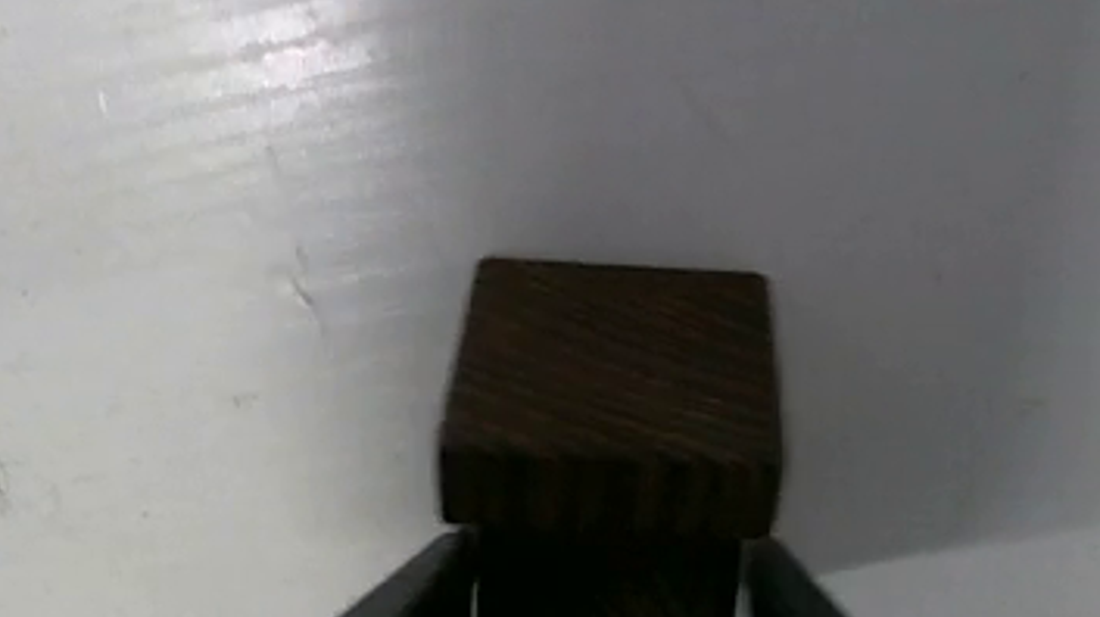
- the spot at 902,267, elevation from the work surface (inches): 0
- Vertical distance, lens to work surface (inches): 4
